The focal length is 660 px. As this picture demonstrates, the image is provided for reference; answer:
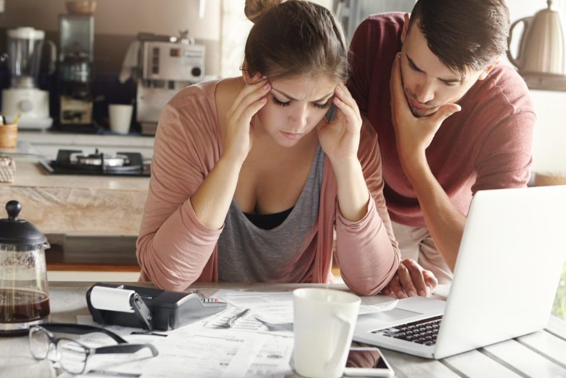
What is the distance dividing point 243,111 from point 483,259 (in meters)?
0.52

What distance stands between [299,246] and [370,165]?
9.2 inches

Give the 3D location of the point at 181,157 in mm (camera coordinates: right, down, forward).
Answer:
(-201, -62, 1311)

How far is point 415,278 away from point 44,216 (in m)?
1.37

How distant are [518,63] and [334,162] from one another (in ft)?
5.12

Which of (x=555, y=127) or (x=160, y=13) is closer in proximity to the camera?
(x=555, y=127)

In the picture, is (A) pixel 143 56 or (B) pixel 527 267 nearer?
(B) pixel 527 267

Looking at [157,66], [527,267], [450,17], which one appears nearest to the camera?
[527,267]

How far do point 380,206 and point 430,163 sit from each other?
0.44 m

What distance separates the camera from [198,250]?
123 cm

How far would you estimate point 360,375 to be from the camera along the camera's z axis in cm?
85

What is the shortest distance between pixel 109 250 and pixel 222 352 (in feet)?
5.92

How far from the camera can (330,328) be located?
813mm

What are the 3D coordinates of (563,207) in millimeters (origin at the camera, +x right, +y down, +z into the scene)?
(443, 30, 1051)

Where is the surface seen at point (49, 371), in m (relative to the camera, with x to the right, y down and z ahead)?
(-0.28, 0.22, 0.81)

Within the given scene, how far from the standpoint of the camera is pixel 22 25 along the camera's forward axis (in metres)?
4.13

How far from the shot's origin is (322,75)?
4.03ft

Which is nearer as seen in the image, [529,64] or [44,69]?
[529,64]

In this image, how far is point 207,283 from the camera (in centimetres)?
128

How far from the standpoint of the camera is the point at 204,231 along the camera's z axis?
1.22m

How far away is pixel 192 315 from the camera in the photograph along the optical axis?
1013 mm

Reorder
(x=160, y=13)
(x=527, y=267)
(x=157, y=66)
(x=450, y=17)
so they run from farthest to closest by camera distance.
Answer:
(x=160, y=13), (x=157, y=66), (x=450, y=17), (x=527, y=267)

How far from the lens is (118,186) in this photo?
7.45ft
